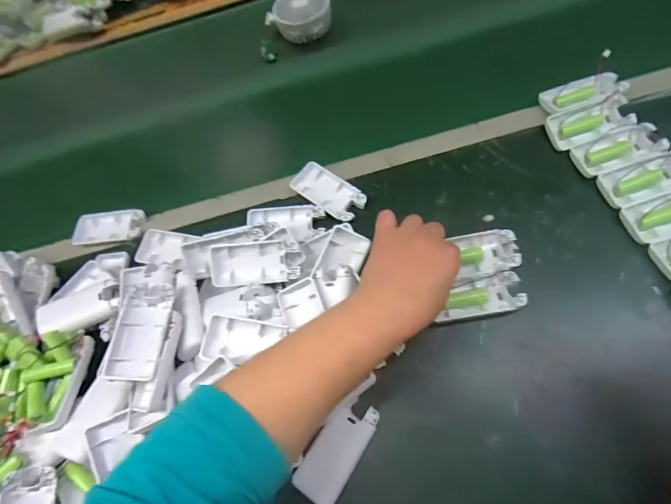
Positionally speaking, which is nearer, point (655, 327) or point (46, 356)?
point (655, 327)

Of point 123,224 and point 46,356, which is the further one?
point 123,224

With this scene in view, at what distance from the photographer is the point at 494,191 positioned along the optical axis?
1.443 ft

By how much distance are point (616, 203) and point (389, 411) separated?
0.326 metres

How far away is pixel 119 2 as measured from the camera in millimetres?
707

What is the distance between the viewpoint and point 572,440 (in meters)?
0.333

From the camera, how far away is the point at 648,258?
0.372 metres

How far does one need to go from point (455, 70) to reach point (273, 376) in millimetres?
543

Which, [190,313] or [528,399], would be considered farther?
[190,313]

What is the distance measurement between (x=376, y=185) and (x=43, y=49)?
2.196 ft

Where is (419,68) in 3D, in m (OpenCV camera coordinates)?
(0.133, -0.286, 0.592)

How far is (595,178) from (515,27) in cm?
28.1

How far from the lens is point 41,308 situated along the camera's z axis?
459mm

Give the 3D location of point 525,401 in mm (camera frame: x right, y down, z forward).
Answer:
(180, 141, 352)

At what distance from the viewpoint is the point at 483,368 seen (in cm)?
36.7

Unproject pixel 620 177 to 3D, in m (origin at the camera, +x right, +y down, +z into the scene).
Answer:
(0.313, -0.081, 0.403)

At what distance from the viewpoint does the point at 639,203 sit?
1.278 feet

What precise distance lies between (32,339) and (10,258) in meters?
0.133

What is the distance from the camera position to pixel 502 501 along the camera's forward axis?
0.323m

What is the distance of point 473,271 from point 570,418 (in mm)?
161

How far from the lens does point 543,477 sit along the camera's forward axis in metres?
0.323

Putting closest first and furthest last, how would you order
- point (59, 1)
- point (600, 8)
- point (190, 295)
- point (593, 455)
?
point (593, 455) < point (190, 295) < point (600, 8) < point (59, 1)

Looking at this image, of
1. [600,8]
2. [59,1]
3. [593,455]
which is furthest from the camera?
[59,1]
